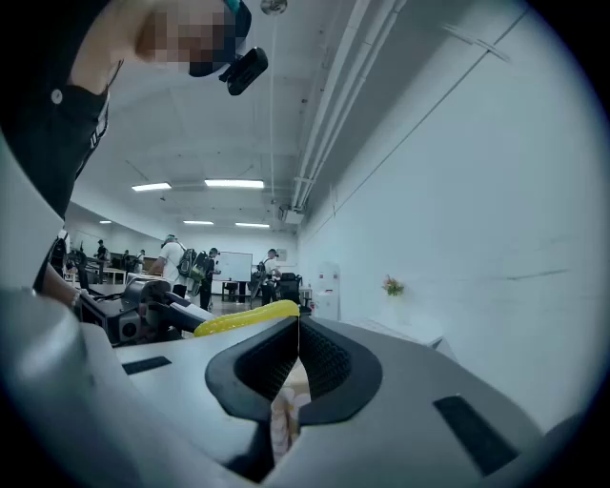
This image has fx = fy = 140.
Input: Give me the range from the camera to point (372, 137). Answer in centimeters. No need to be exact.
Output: around 111 centimeters
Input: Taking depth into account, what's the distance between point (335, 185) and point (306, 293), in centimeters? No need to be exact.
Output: around 236 centimeters
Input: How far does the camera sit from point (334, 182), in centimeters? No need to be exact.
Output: around 211 centimeters
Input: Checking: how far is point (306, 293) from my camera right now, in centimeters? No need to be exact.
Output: around 320 centimeters
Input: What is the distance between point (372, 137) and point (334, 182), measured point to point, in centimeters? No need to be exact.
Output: around 101 centimeters
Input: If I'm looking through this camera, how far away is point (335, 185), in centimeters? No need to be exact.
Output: around 208 centimeters
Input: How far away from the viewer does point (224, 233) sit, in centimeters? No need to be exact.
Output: around 449 centimeters
